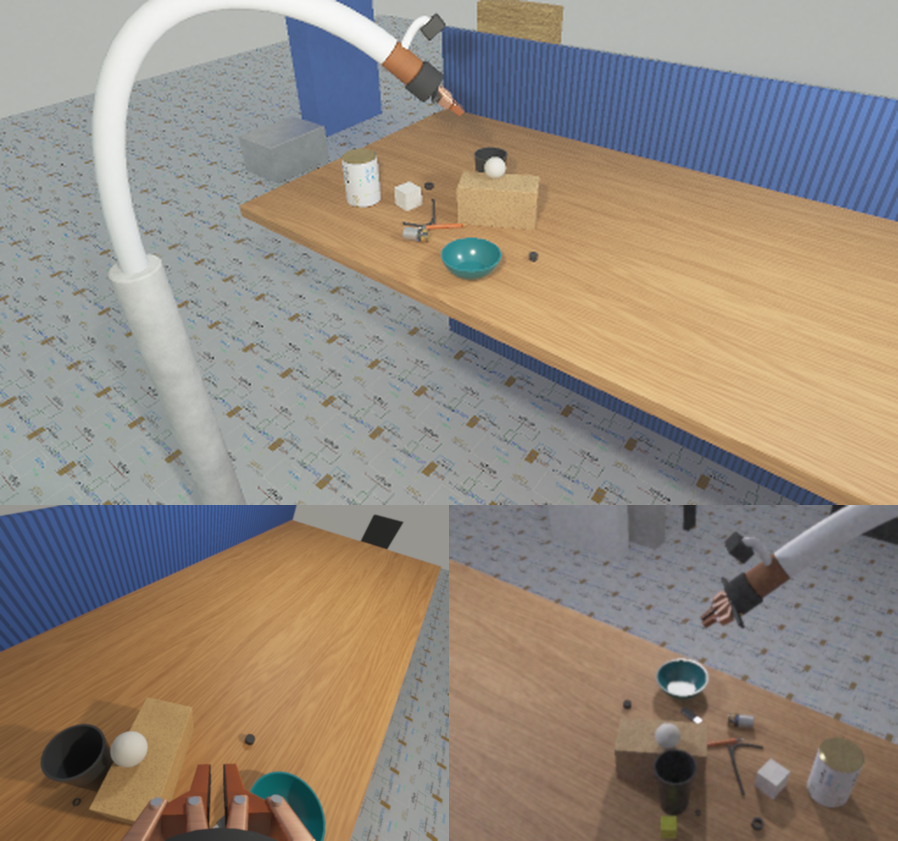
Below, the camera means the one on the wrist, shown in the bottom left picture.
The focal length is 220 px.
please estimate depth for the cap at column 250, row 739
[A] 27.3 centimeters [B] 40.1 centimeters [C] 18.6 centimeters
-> B
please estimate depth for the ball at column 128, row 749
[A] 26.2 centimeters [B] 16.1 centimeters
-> A
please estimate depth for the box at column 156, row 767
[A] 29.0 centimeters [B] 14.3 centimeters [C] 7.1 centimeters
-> A
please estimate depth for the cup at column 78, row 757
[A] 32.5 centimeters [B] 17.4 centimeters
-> A
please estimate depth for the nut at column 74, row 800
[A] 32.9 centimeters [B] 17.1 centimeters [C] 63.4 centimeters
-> A
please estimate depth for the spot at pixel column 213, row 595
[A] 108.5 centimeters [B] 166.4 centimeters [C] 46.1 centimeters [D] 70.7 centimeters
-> D
